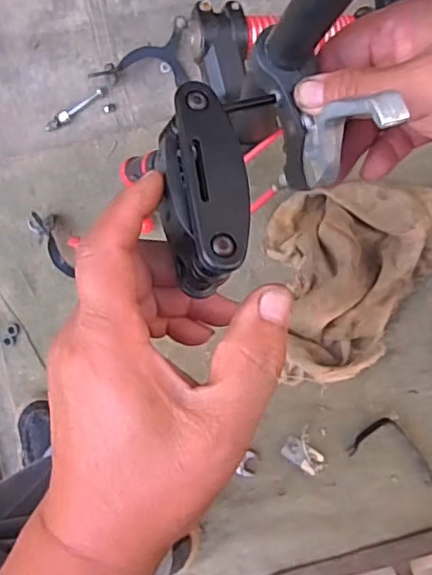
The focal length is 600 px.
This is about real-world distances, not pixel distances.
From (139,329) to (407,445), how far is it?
0.589 metres

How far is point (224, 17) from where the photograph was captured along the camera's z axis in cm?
42.8

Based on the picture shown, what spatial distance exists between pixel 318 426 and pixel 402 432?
9.7cm

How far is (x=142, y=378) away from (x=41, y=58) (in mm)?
580

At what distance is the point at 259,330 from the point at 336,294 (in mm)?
443

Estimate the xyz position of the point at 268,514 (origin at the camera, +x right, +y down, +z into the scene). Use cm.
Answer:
(6.3, 27.3, 76.5)

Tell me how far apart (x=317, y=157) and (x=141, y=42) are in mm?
468

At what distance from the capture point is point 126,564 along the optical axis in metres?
0.239

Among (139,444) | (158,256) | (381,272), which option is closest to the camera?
(139,444)

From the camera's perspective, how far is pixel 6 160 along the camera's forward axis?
2.347 ft

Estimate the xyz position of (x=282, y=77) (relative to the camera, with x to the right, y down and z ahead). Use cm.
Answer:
(3.3, -10.4, 29.1)

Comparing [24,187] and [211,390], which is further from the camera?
[24,187]

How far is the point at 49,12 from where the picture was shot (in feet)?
2.208

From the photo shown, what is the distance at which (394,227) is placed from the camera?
661 mm

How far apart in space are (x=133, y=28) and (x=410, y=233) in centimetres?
39.3

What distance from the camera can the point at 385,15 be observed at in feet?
0.902

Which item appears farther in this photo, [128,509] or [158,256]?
[158,256]

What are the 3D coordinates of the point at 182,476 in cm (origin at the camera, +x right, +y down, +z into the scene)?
(-1.2, 6.8, 22.6)

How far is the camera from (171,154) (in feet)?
0.841

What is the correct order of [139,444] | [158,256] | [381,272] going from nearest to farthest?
1. [139,444]
2. [158,256]
3. [381,272]

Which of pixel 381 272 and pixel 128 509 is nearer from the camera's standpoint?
pixel 128 509

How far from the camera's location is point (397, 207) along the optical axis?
2.142 ft

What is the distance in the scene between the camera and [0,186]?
2.362ft
